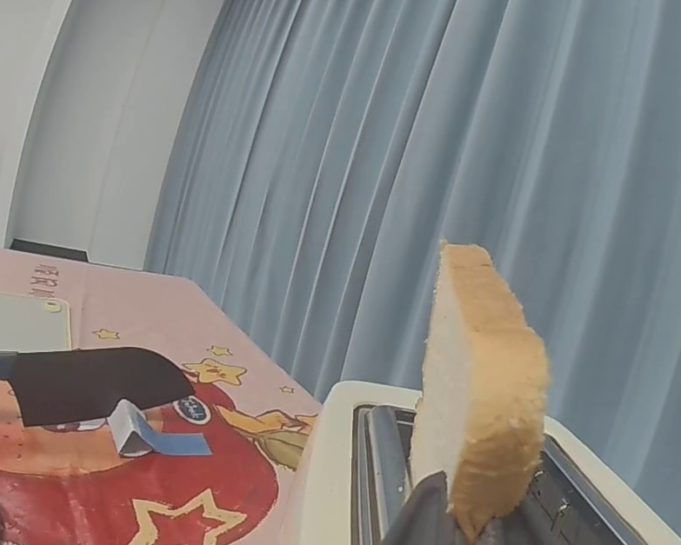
From the camera's viewpoint, the closer of pixel (306, 191) and pixel (109, 96) is pixel (306, 191).
In the depth comparison of pixel (301, 79) and pixel (104, 191), the closer one is pixel (301, 79).
The depth of pixel (622, 502) is fourteen centimetres.
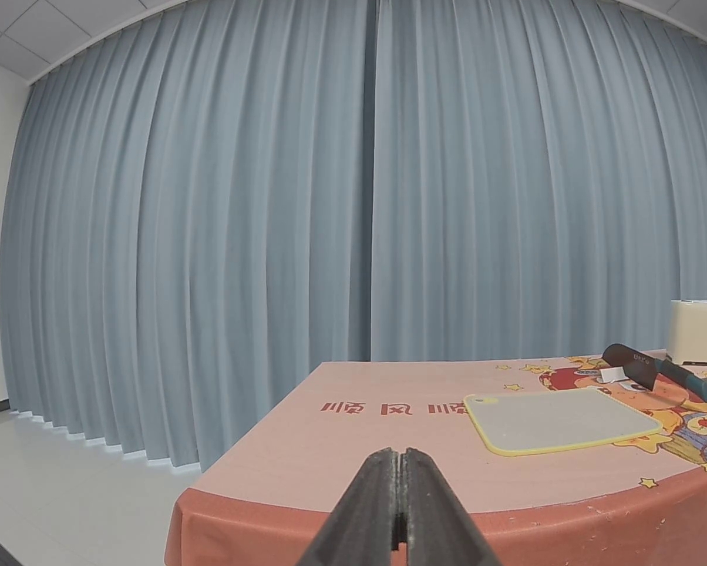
From the camera's viewpoint, the closer of pixel (394, 397) and pixel (169, 486) is pixel (394, 397).
In the depth comparison of pixel (368, 342) and pixel (329, 496), the closer one is pixel (329, 496).
The depth of pixel (537, 90) is one hundred twenty centimetres.
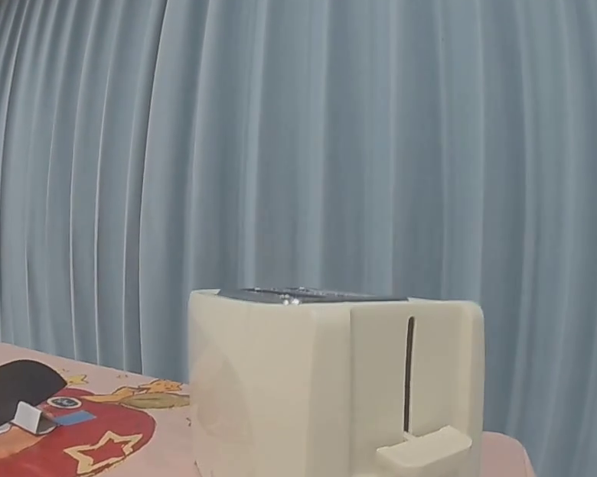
From the camera's viewpoint, the closer of pixel (32, 393) and pixel (47, 109) is pixel (32, 393).
In the depth comparison of pixel (117, 4) and pixel (181, 371), the closer one is pixel (181, 371).
The depth of pixel (365, 184) is one hundred centimetres.
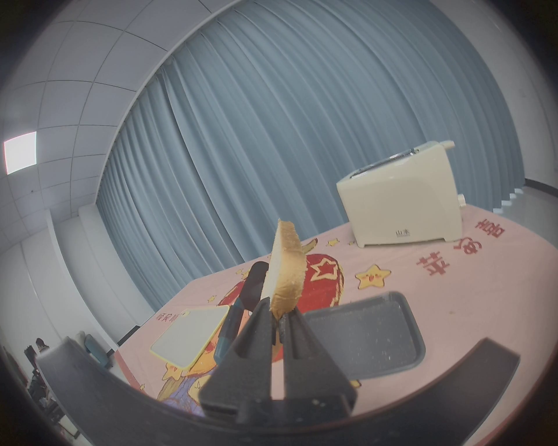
From the camera's viewpoint, the closer of pixel (251, 238) and pixel (209, 347) is pixel (209, 347).
In the depth comparison of pixel (172, 291) and pixel (371, 281), the closer one is pixel (371, 281).
The depth of pixel (260, 174) is one hundred two centimetres.
